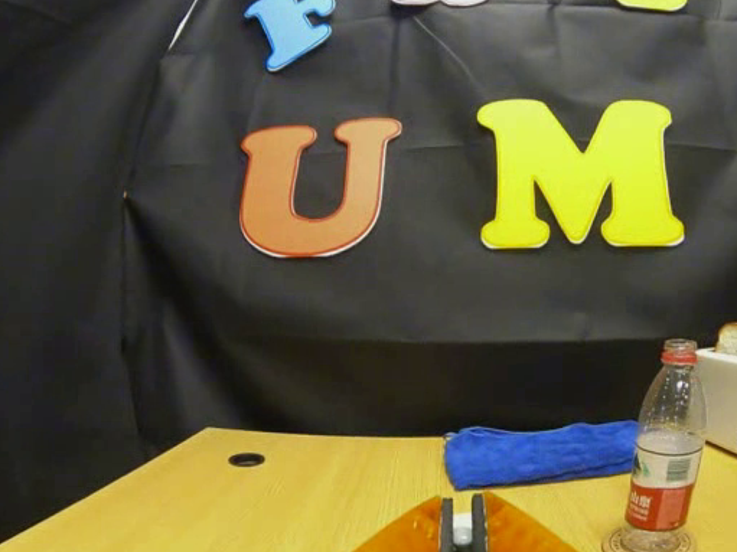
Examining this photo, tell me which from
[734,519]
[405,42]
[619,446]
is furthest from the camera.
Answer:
[405,42]

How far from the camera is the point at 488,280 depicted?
0.723m

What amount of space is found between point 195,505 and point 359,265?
0.502 meters

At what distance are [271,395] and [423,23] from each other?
2.951 ft

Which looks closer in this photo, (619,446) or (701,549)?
(701,549)

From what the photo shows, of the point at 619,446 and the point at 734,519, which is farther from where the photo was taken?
the point at 619,446

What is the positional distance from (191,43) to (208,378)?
910mm

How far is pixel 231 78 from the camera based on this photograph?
36.88 inches

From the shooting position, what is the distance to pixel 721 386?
496mm

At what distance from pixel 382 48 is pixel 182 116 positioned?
0.467m

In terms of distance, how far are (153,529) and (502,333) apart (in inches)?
23.40

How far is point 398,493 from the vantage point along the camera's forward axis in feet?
1.643

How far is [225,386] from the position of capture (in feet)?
2.774

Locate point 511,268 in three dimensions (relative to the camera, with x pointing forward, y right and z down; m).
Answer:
(0.717, 0.231, -0.015)

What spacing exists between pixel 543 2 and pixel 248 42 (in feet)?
2.230

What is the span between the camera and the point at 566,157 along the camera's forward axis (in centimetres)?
71.1

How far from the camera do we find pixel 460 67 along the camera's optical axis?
79.3 cm

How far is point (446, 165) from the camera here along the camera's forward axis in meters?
0.783

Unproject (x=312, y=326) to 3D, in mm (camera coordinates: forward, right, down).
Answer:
(779, -99, 97)

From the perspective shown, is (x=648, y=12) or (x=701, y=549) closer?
(x=701, y=549)

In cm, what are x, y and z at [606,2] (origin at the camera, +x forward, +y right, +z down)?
(70.8, 45.4, -68.6)

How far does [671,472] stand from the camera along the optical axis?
28.1 centimetres

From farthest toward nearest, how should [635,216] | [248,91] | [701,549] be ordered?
[248,91] > [635,216] > [701,549]
